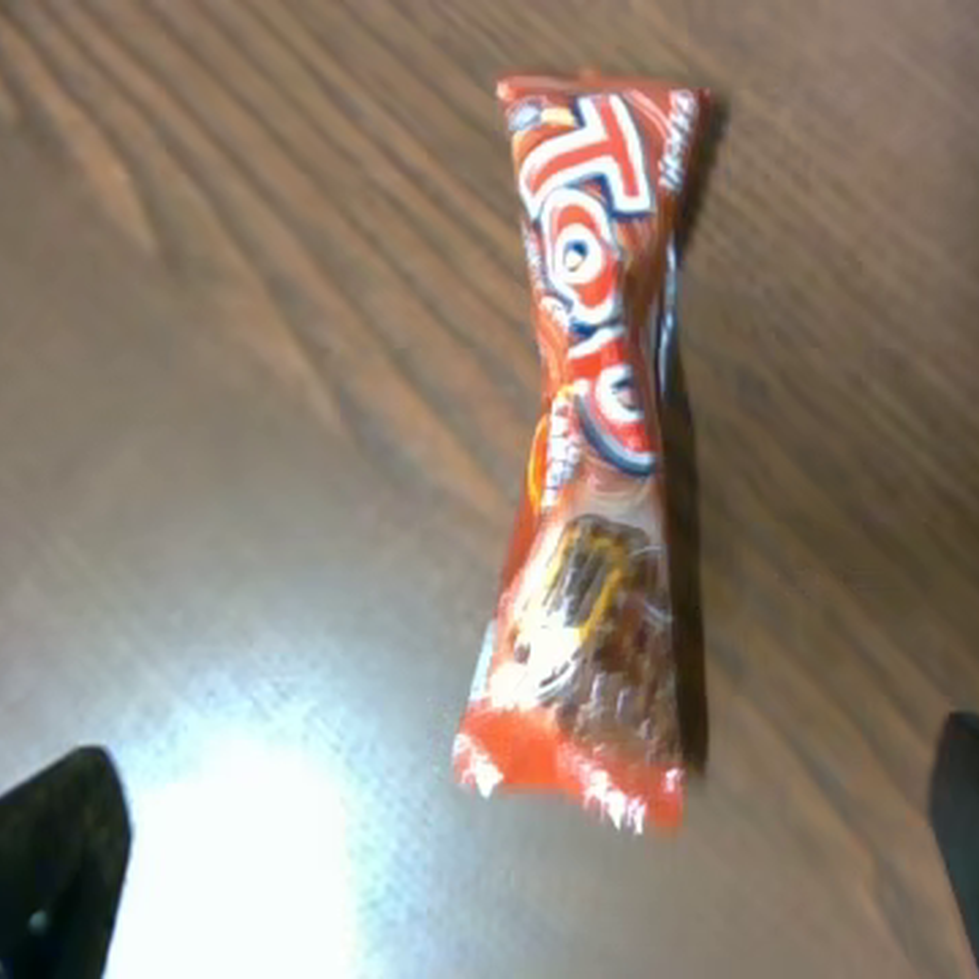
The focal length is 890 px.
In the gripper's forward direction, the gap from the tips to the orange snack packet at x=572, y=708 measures 0.09 m.
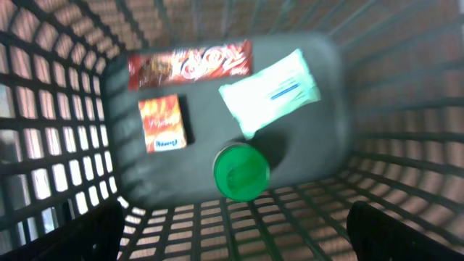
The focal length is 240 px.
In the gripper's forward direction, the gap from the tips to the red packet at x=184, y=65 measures 0.26 m.
